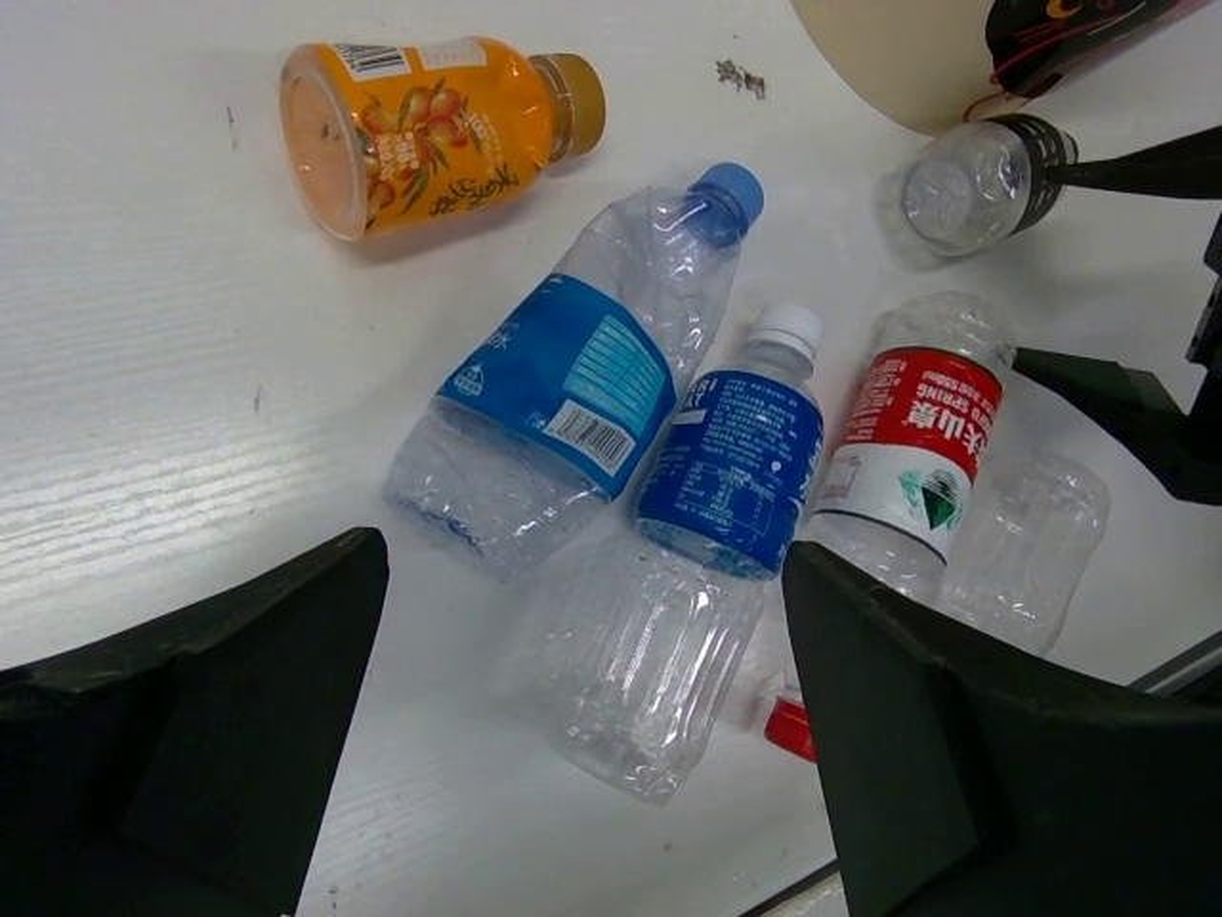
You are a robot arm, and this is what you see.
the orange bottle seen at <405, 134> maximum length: 121 mm
